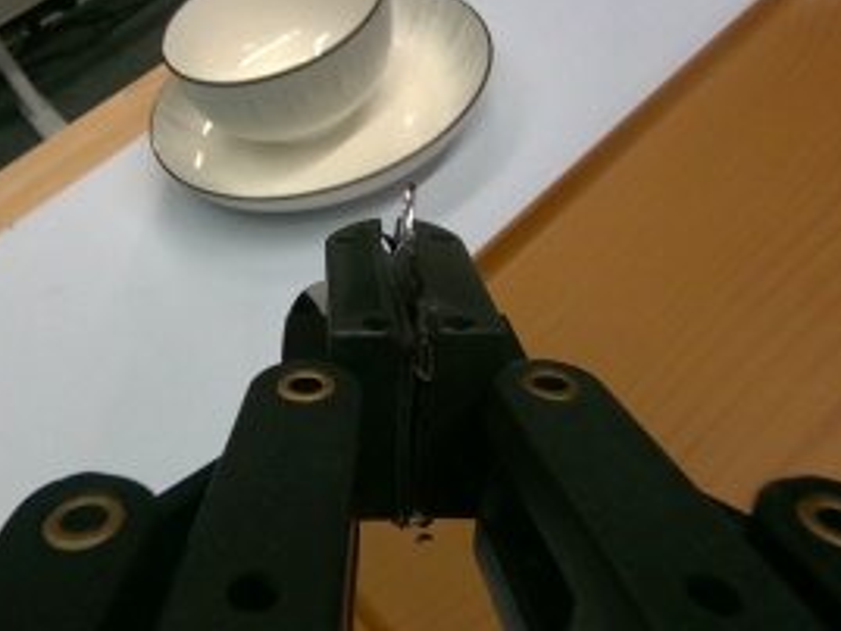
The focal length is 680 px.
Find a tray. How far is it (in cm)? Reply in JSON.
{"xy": [742, 263], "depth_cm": 25.4}
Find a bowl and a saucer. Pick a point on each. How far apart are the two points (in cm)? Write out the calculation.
Bowl: at (276, 39), depth ≈ 37.5 cm
Saucer: at (264, 176), depth ≈ 34.9 cm
Difference in the image plane ≈ 7.9 cm
Depth difference = 37.5 − 34.9 = 2.6 cm
Straight-line distance = √(difference in the image plane² + depth difference²) = √(7.9² + 2.6²) = 8.3 cm
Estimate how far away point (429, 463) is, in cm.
8.4
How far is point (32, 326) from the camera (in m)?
0.336
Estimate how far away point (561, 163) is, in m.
0.315
